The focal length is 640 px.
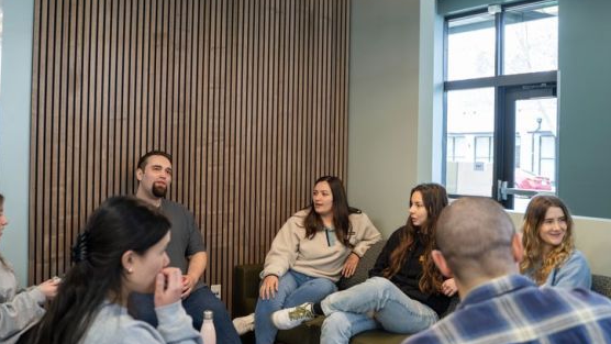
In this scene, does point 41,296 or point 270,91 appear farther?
point 270,91

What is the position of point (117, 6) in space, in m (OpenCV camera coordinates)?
(-1.32, -1.16, 4.49)

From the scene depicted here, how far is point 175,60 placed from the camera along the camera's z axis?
4.73 m

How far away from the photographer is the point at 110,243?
5.96ft

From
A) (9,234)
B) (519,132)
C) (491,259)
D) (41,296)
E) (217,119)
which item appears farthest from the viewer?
(519,132)

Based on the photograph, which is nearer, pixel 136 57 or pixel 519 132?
pixel 136 57

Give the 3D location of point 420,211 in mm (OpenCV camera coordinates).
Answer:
(744, 256, 4104)

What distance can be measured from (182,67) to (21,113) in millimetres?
1162

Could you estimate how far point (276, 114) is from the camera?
5241 mm

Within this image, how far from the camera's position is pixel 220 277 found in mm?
4993

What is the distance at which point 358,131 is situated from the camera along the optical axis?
5537 millimetres

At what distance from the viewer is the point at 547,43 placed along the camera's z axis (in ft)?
23.8

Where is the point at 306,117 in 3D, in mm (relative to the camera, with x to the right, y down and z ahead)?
(6, -467, 5399)

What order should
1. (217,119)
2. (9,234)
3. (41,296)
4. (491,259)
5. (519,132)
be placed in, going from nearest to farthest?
(491,259)
(41,296)
(9,234)
(217,119)
(519,132)

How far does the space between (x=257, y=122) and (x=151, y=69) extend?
0.95m

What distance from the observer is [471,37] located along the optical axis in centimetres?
825

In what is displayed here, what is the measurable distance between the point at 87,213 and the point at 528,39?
5525 mm

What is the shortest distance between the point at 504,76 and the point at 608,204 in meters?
2.06

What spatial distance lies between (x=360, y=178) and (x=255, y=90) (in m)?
1.19

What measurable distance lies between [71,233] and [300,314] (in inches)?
66.0

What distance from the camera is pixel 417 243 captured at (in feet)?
13.7

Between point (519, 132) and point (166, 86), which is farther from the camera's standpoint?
point (519, 132)

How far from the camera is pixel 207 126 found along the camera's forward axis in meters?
4.89
